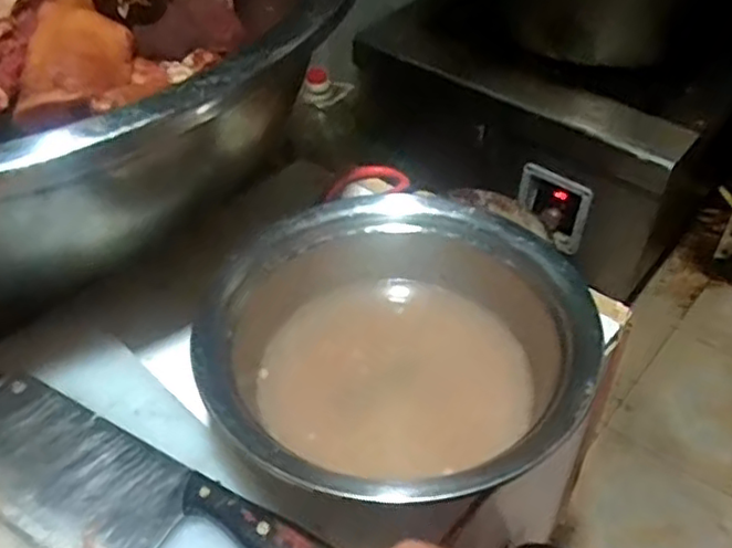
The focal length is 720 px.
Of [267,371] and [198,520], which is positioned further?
[267,371]

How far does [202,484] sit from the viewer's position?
1.468ft

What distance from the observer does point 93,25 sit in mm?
614

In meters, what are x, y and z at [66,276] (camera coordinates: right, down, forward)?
(-0.237, 0.002, 0.573)

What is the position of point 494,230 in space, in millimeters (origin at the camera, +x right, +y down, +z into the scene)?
(96, -33, 541)

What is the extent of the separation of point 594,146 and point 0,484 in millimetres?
1031

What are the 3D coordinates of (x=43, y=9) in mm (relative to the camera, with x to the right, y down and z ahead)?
(-278, -228, 624)

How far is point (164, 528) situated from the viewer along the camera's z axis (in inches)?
17.08

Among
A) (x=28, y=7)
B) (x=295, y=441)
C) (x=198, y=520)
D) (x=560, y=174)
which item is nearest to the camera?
(x=198, y=520)

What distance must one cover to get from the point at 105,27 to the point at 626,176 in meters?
0.90

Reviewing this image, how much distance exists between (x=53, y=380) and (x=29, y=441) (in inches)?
2.06

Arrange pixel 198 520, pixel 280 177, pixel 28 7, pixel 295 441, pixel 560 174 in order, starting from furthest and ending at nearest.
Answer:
pixel 560 174
pixel 280 177
pixel 28 7
pixel 295 441
pixel 198 520

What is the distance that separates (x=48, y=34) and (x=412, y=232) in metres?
0.35

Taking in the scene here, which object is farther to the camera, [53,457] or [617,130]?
[617,130]

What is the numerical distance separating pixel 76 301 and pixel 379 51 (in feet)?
2.95

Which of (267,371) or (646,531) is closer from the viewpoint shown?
(267,371)

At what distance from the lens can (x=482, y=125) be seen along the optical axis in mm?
1334

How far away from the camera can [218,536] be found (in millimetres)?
427

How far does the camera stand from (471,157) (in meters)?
1.44

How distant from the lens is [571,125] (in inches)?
49.57

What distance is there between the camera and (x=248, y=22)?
80.8 centimetres

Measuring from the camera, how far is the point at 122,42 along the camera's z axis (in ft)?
2.08

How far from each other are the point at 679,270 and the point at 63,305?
1.42 metres
